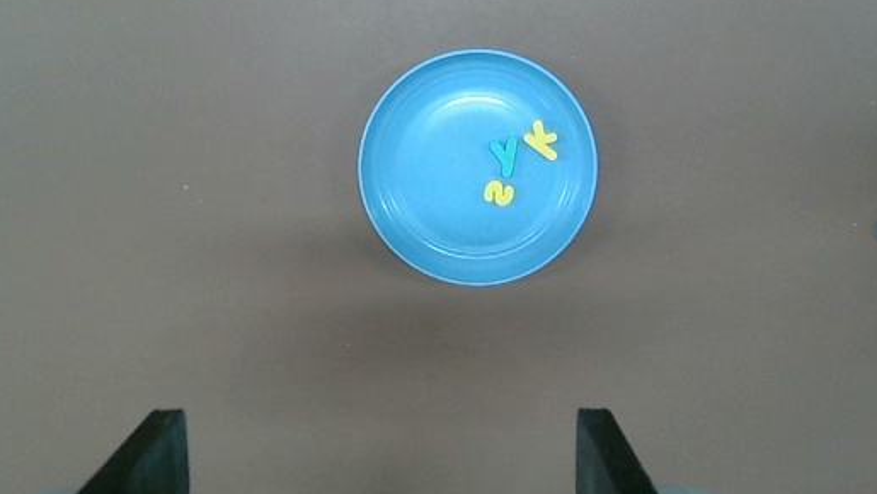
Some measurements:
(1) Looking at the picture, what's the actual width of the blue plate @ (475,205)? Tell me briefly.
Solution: My estimate is 19.7 centimeters.
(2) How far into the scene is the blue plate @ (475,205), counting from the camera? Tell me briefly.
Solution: Maybe 56.8 centimeters.
